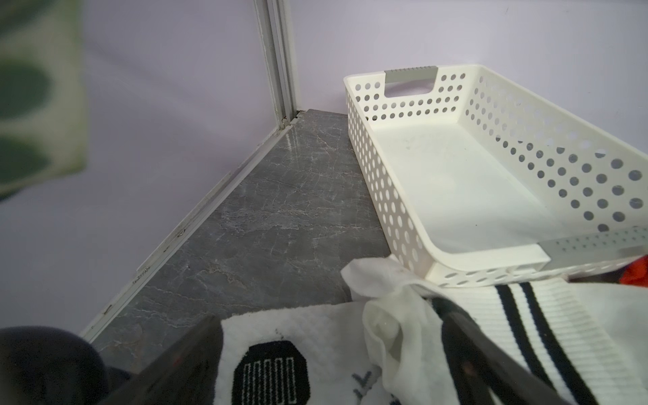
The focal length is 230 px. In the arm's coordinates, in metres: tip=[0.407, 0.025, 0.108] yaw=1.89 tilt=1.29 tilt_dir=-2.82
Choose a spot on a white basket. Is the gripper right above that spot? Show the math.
White basket: pixel (509, 194)
Spot straight below the gripper: (329, 380)
Gap right in the image ≈ 0.214 m
Gap up in the image ≈ 0.164 m
Image right, in the arm's axes = (cos(yaw), sin(yaw)) = (cos(1.89), sin(1.89)) = (-0.314, 0.949)
Image up, in the arm's axes = (-sin(yaw), cos(yaw)) = (-0.949, -0.314)
Move = gap right * image right + gap up * image up = 0.214 * (-0.314, 0.949) + 0.164 * (-0.949, -0.314) = (-0.223, 0.152) m
Target = tip + move = (0.407, 0.025) + (-0.223, 0.152) = (0.184, 0.177) m
Distance to move = sqrt((-0.223)^2 + 0.152^2) = 0.270 m
Lined up (within 0.02 m)? 0.270 >= 0.02, so no
